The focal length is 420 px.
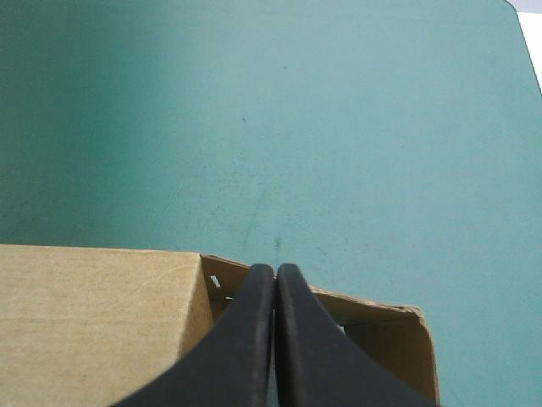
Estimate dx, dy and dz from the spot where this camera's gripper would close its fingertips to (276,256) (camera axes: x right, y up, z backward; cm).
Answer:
(0.5, -3.8, -27.8)

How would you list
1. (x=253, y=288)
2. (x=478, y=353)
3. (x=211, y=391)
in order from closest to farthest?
1. (x=211, y=391)
2. (x=253, y=288)
3. (x=478, y=353)

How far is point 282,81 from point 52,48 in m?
0.273

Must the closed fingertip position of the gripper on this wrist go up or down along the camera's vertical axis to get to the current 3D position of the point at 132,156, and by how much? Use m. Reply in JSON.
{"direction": "up", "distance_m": 0.061}

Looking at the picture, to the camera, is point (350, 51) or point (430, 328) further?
point (350, 51)

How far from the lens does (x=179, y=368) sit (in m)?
0.070

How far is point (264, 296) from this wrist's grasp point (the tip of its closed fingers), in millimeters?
26

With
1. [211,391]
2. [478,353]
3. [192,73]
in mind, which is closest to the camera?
[211,391]

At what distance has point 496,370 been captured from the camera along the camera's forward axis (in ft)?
1.212

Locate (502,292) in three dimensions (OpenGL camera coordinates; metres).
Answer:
(0.220, -0.102, -0.399)

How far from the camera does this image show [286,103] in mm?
477

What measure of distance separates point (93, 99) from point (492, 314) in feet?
1.509

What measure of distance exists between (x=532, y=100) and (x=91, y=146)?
504 mm

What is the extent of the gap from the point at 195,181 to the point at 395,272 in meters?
0.217

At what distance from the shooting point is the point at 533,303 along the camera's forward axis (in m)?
0.396

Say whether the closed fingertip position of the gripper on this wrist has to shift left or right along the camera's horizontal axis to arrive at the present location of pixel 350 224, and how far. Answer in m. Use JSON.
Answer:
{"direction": "right", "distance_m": 0.079}

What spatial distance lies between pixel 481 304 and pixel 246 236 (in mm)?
229

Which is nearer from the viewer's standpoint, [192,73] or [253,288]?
[253,288]

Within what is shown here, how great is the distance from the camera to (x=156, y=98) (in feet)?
1.541

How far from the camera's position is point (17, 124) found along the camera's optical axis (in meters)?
0.449

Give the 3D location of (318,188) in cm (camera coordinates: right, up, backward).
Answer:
(5.1, -0.5, -43.3)

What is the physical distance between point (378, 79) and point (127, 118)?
293mm

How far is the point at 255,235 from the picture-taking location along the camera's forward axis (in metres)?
0.408

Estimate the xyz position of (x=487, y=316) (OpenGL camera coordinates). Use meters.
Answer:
(0.200, -0.122, -0.389)

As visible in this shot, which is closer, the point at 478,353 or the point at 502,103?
the point at 478,353

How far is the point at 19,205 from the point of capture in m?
0.409

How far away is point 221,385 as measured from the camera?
6.4 cm
